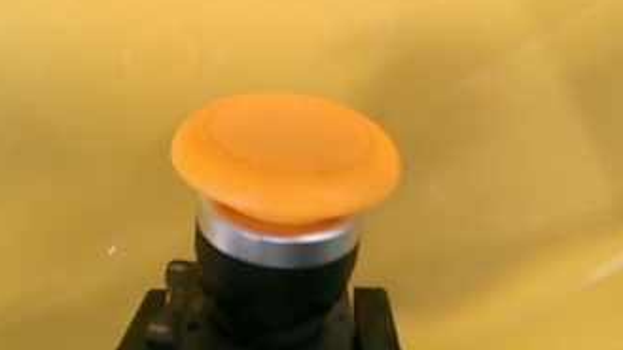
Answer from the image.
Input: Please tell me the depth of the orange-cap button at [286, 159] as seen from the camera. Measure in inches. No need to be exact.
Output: Maybe 5 inches.
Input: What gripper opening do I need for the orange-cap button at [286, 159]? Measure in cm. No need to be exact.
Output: My estimate is 4 centimetres.
